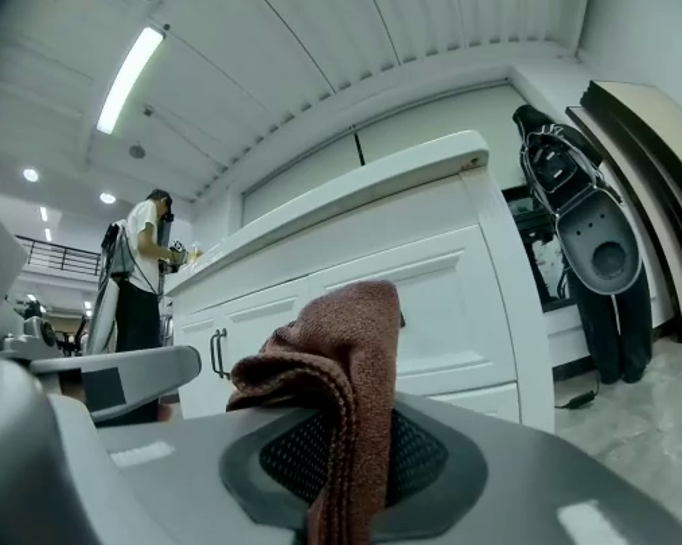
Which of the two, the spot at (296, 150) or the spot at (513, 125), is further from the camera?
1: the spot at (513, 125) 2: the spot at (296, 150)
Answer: 2
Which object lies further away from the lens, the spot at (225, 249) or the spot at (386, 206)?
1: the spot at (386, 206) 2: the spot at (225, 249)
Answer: 2
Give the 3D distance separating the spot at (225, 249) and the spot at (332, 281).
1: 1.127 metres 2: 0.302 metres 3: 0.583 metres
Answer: 2
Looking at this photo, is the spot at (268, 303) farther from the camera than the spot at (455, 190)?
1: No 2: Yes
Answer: 2
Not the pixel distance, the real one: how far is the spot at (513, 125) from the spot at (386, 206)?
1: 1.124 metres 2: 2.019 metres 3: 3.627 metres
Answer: 2
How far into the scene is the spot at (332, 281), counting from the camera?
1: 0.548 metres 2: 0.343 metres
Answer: 2
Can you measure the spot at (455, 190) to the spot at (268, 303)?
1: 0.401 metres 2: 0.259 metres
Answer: 1
